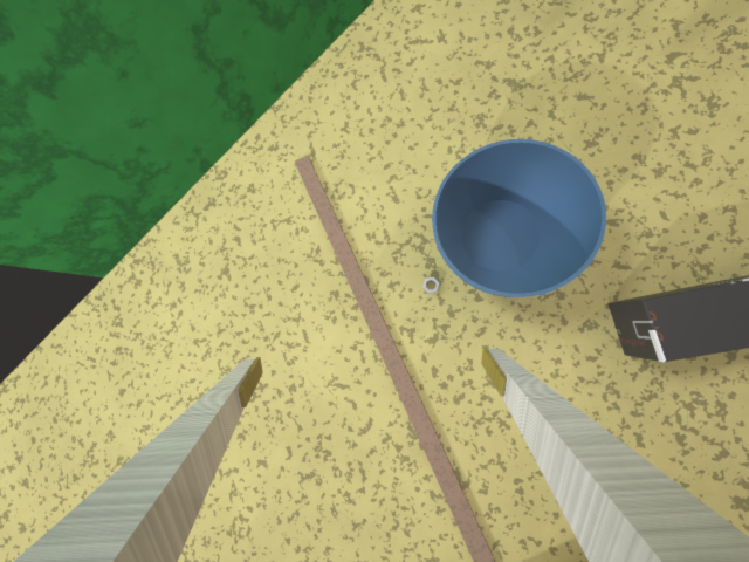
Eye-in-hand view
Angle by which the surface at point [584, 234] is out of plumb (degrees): 15
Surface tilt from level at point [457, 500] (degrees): 1
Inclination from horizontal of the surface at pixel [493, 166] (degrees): 68
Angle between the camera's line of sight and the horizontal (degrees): 77
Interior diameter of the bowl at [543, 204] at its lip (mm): 81
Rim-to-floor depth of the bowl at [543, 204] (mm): 38
